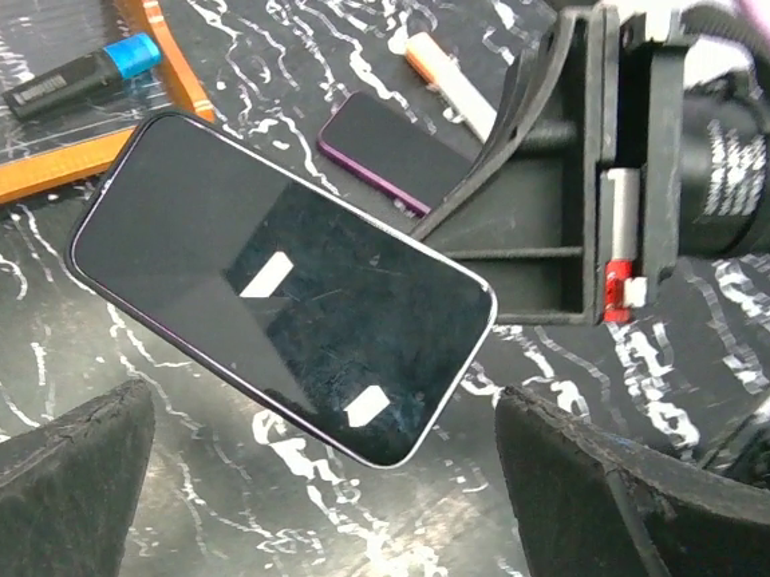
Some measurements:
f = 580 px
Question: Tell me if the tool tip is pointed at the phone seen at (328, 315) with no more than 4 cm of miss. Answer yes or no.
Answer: yes

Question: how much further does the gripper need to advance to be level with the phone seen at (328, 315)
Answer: 4.4 cm

